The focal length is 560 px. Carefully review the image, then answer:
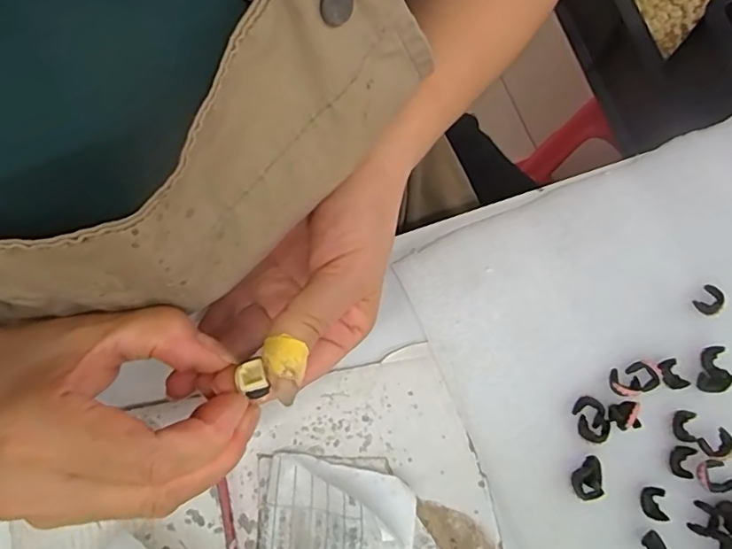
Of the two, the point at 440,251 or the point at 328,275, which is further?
the point at 440,251

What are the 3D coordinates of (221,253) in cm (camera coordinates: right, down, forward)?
(-5.5, -0.8, 21.4)

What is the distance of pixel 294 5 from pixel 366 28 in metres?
0.030

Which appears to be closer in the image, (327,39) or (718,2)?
(327,39)

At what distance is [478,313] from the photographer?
30.0 centimetres

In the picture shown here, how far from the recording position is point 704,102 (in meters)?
0.495

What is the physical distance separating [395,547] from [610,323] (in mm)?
160

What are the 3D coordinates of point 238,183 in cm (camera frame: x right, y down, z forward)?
(-4.6, -3.3, 20.0)

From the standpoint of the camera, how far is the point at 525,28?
30.2 cm

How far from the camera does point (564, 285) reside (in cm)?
30.5

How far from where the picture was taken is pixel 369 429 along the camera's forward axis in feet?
0.951

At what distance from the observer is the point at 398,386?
0.295 metres

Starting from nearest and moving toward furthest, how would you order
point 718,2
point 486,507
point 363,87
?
point 363,87
point 486,507
point 718,2

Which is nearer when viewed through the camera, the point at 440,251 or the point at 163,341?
the point at 163,341

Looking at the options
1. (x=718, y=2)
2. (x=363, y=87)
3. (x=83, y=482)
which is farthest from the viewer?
(x=718, y=2)

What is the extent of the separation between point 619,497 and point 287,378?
18.7cm

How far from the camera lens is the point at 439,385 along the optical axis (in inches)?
11.59

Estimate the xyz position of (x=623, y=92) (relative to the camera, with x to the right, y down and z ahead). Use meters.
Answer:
(0.286, -0.202, 0.622)

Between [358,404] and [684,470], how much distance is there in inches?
6.60

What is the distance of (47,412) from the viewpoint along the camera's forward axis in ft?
0.578

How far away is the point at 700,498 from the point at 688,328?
86 millimetres

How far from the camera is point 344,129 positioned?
0.697ft

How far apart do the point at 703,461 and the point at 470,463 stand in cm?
11.6
